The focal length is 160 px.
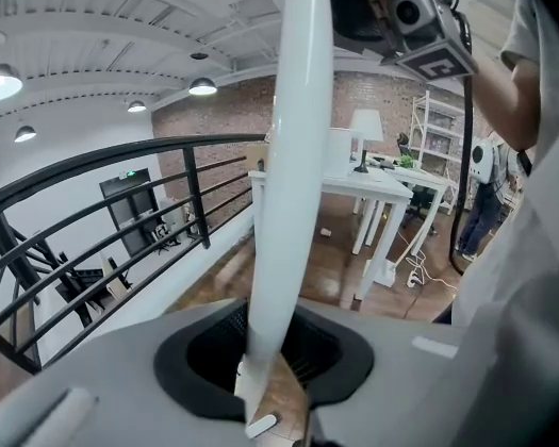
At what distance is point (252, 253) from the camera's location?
1.400m

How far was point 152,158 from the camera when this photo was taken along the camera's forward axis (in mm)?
4718

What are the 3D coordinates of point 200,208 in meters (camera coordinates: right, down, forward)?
(-0.580, -0.116, 1.093)

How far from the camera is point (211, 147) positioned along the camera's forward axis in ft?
13.269

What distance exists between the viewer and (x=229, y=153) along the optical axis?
3.986 meters

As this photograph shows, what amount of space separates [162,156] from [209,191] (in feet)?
18.790

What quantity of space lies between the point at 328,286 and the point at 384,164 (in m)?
1.133

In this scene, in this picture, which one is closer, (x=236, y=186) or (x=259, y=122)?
(x=259, y=122)

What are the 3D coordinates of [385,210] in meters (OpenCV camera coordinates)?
(1.677, -0.202, 2.341)

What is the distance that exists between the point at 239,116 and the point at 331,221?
134.00 inches

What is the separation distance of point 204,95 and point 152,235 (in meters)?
5.268

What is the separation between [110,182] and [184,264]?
18.089 ft

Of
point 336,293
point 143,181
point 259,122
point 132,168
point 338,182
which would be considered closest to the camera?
point 338,182

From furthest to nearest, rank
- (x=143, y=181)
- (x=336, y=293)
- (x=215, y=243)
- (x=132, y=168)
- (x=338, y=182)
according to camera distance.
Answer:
(x=143, y=181), (x=132, y=168), (x=215, y=243), (x=336, y=293), (x=338, y=182)

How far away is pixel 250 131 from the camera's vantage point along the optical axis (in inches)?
139.31

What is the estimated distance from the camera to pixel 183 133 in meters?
4.067

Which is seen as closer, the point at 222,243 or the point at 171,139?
the point at 171,139

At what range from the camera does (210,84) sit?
206.9 cm

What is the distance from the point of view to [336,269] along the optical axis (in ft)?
4.167

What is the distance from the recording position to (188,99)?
3501mm

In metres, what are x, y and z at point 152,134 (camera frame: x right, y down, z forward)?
(-4.597, -3.358, 4.373)

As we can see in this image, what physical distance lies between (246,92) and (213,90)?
45.32 inches

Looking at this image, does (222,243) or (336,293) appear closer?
(336,293)
